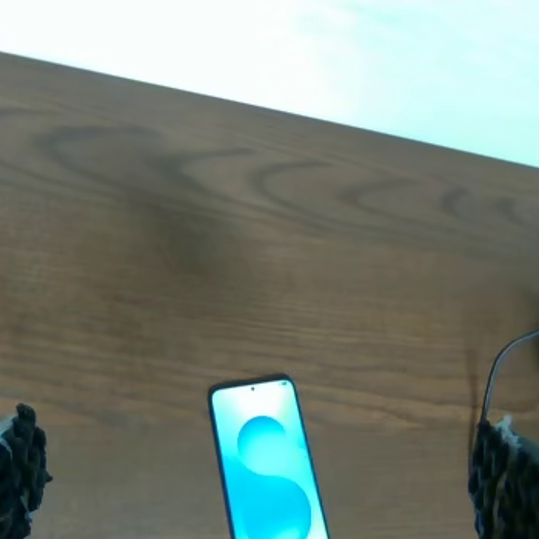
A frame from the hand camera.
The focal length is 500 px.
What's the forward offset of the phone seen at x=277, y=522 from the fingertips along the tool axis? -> 18.8 centimeters
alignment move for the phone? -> right: 1.2 centimeters and down: 26.2 centimeters
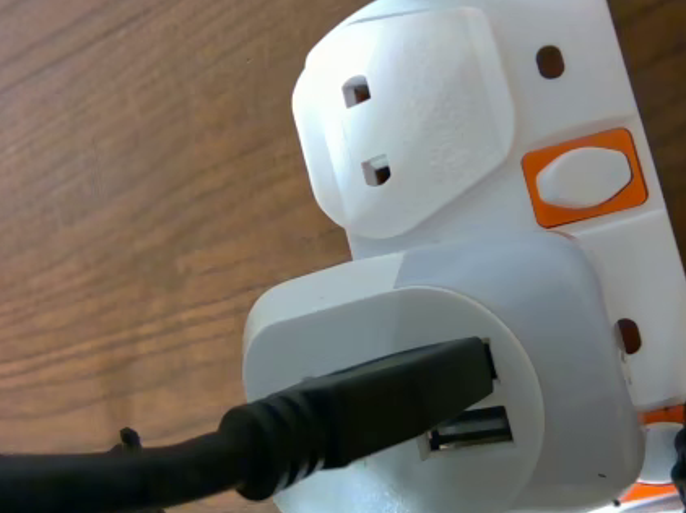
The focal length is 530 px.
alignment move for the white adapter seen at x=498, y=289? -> right: 1.5 centimeters and up: 3.8 centimeters
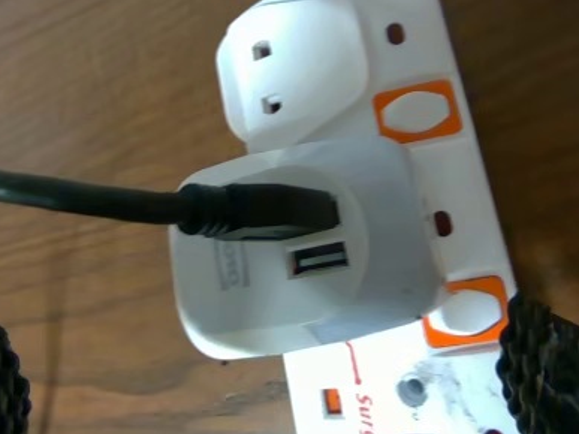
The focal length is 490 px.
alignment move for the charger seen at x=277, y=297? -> right: 0.7 centimeters and up: 0.3 centimeters
